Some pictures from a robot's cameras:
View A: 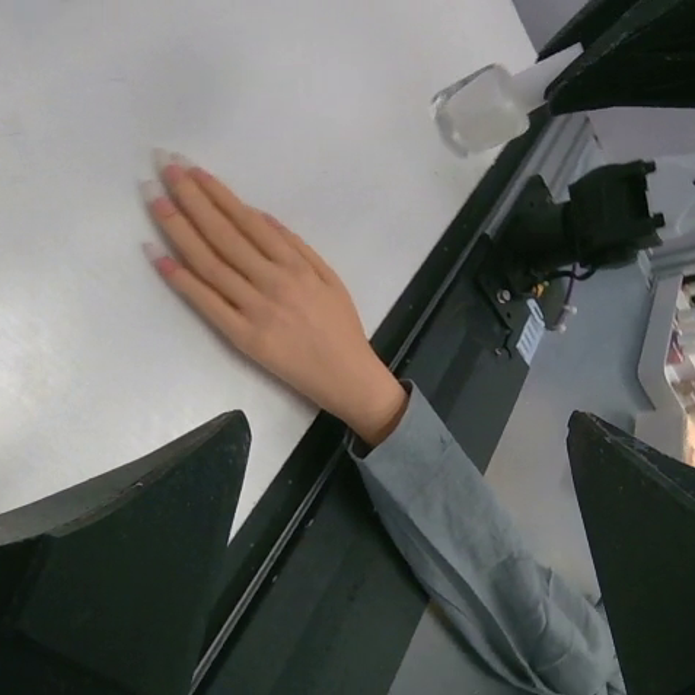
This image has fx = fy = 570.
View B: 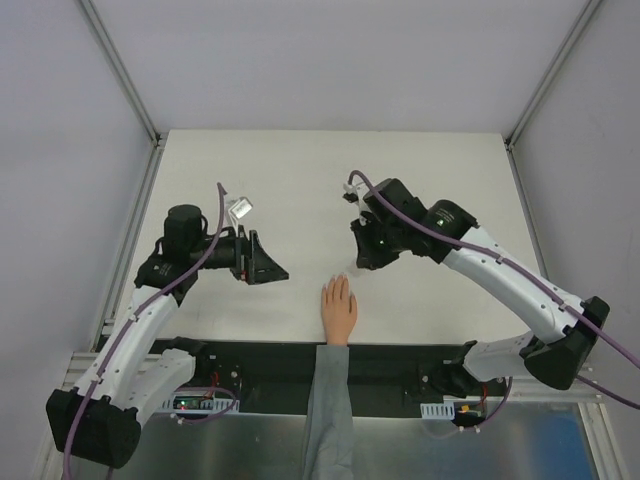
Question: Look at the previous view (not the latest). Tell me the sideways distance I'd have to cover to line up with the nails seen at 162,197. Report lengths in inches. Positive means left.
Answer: 5.5

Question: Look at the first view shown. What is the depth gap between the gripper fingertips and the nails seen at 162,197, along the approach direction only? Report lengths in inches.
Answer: 7.5

